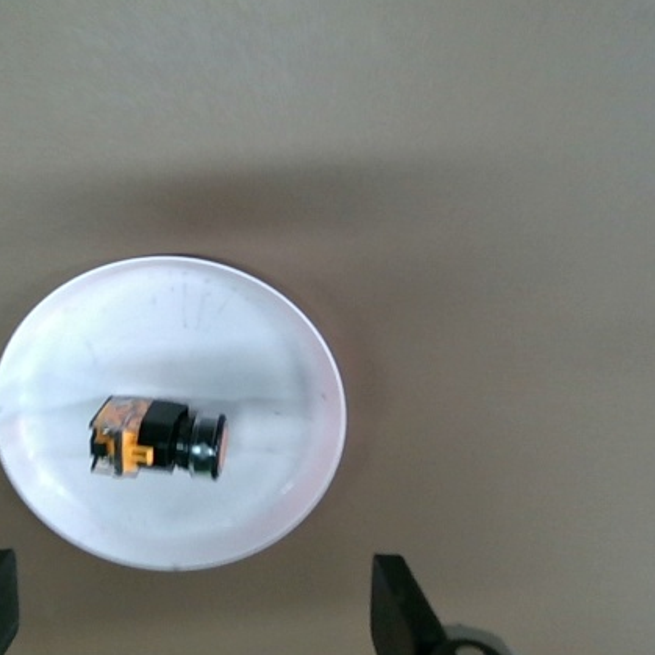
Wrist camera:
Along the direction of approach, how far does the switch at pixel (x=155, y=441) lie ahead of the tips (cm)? 13.8
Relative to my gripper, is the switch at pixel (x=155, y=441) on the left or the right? left
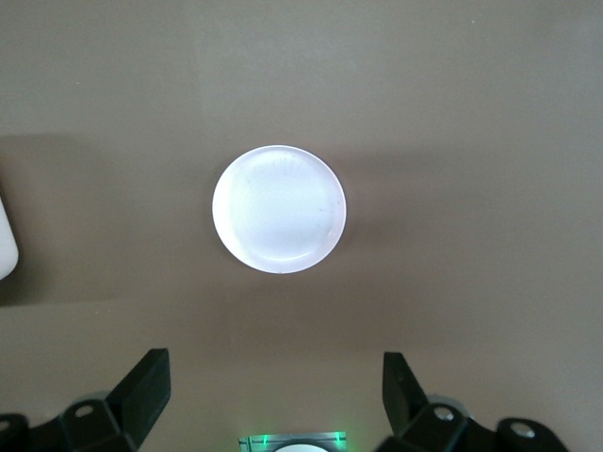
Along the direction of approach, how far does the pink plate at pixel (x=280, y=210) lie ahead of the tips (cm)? 36.5
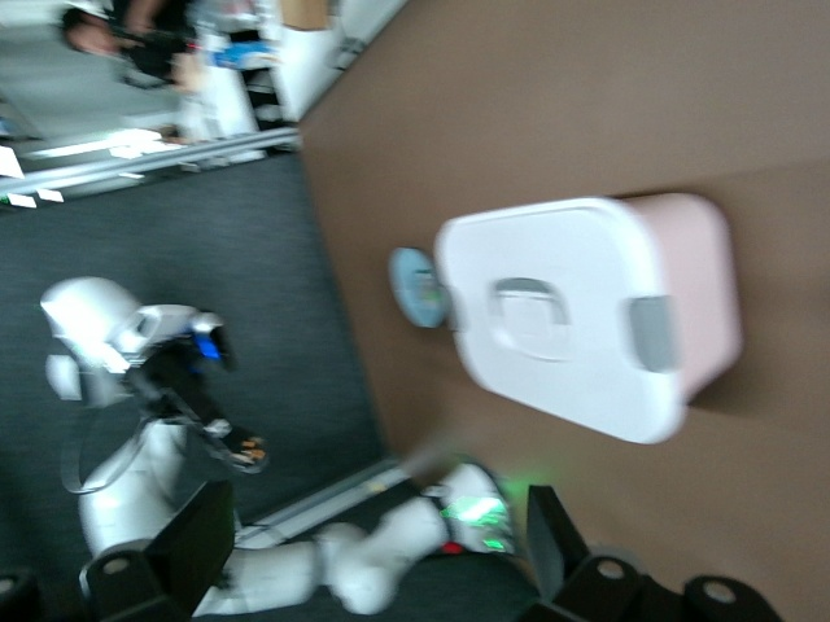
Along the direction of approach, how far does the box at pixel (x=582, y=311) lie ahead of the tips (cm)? 31.8
